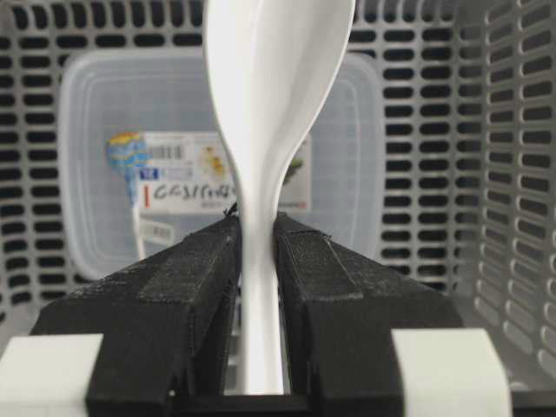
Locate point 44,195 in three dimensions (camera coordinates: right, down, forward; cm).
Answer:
(-18.1, -0.7, 44.8)

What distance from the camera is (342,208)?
1.207ft

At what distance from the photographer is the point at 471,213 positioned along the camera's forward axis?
0.452 metres

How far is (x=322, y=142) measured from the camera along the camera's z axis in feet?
1.189

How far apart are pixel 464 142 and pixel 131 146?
269 mm

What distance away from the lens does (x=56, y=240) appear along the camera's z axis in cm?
45.3

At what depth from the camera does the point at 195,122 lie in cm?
35.7

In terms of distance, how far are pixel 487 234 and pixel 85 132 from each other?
30.3cm

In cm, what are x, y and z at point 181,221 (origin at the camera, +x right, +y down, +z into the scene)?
(-5.7, 1.1, 36.5)

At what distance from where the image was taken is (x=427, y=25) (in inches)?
16.97

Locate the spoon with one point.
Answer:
(274, 77)

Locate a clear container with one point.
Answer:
[96, 174]

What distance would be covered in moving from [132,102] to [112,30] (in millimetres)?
98

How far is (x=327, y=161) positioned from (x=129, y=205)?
133 mm

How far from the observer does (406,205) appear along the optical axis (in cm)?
45.9

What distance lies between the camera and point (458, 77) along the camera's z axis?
1.425ft
